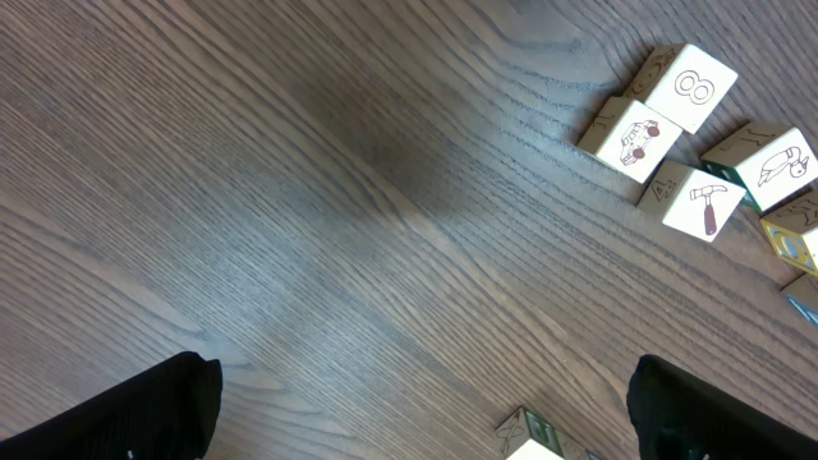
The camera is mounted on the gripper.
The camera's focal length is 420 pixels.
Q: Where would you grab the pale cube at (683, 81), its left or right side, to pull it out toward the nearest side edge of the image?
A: right
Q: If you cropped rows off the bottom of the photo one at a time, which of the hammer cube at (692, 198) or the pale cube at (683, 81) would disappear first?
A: the hammer cube
